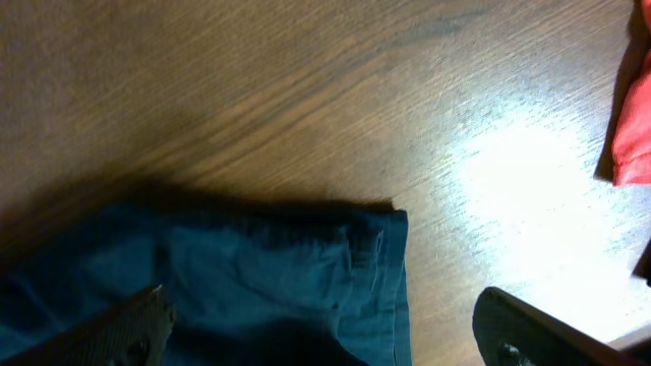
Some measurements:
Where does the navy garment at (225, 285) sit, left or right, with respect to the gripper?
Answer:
Left
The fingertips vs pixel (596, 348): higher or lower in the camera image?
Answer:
Higher
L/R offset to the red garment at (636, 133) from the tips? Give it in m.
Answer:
Right by 0.198 m
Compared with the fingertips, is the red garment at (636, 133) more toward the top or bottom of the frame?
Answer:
Top
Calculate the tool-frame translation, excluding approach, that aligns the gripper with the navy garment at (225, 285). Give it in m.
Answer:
Left by 0.056 m / down by 0.060 m
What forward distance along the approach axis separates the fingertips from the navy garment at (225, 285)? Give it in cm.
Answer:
7.4 cm
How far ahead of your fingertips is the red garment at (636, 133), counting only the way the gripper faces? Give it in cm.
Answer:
13.1 cm
